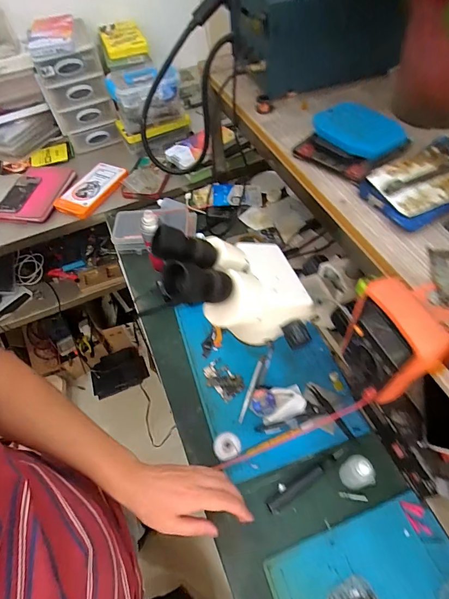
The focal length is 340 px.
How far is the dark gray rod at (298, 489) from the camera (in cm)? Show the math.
Edges: (267, 508), (320, 466)
Real size ≈ 10.1 cm
Size in pixels = sqrt((320 - 267)^2 + (508 - 466)^2) = 68 px
Distance from the camera = focal length * real size / size in pixels = 340 * 10.1 / 68 = 50.5 cm
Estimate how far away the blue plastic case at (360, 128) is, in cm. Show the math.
Edges: (317, 112), (395, 150)
Real size ≈ 11.8 cm
Size in pixels = sqrt((395 - 317)^2 + (150 - 112)^2) = 87 px
Distance from the camera = focal length * real size / size in pixels = 340 * 11.8 / 87 = 46.1 cm
